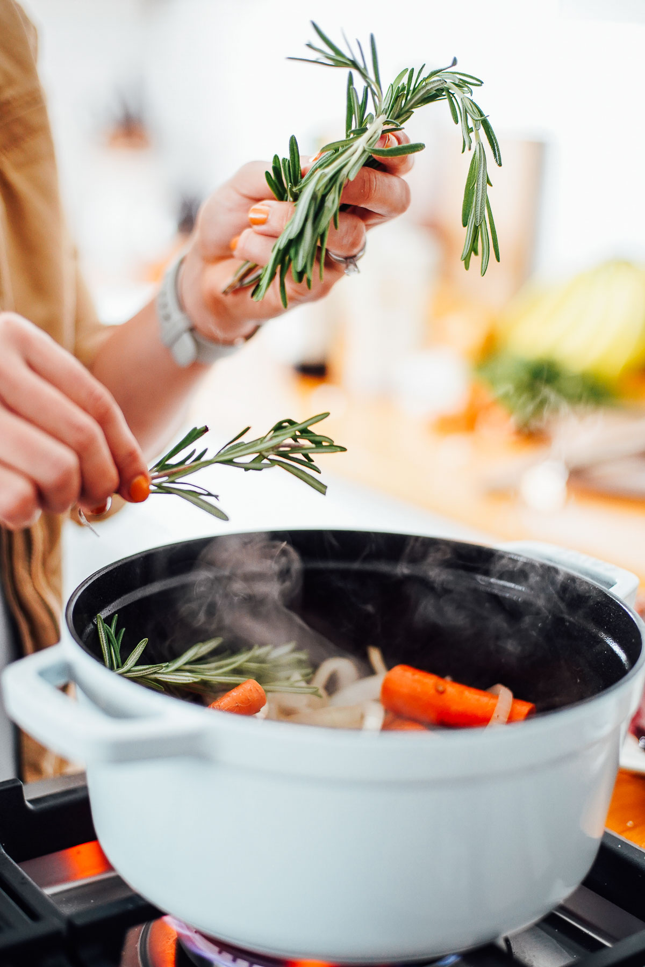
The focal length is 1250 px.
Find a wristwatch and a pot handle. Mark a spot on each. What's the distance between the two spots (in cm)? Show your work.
Wristwatch: pixel (184, 326), depth ≈ 79.2 cm
Pot handle: pixel (580, 567), depth ≈ 60.9 cm
Gap in the image plane ≈ 25.5 cm
Depth gap = 79.2 − 60.9 = 18.3 cm
Total distance = √(gap in the image plane² + depth gap²) = √(25.5² + 18.3²) = 31.4 cm
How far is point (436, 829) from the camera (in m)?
0.446
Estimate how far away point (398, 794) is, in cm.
43.9
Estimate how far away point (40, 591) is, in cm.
82.1
